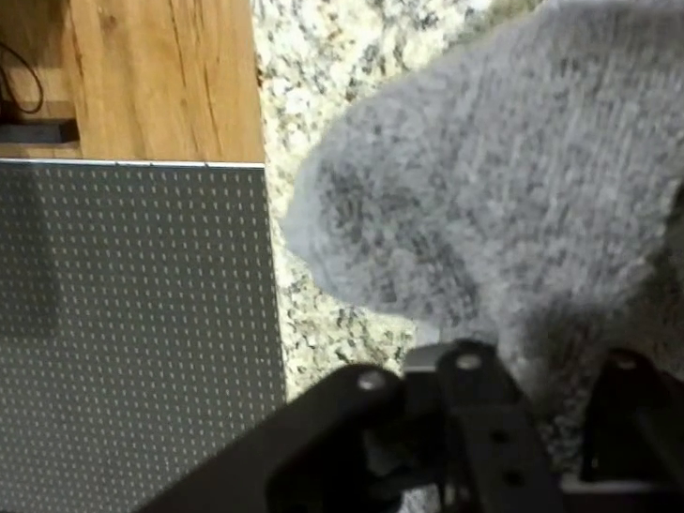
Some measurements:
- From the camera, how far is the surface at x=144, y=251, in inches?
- 57 inches
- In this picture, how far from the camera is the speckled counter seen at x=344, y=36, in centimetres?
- 32 centimetres
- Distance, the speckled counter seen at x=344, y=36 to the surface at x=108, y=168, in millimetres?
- 1182 millimetres
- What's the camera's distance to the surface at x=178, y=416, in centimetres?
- 157 centimetres
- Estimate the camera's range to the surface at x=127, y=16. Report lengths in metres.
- 1.30 metres
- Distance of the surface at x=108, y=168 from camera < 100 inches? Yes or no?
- Yes
